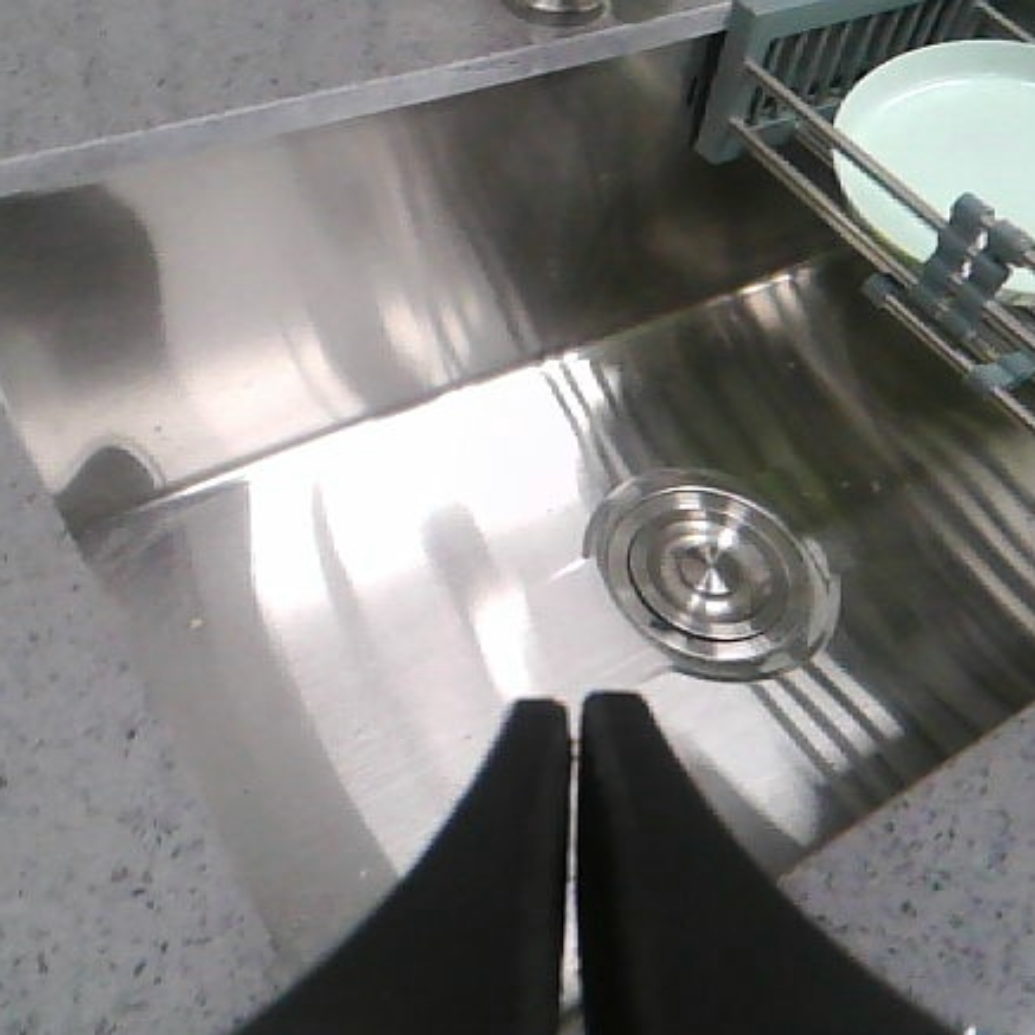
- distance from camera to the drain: 62.1 cm
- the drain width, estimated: 13.6 cm
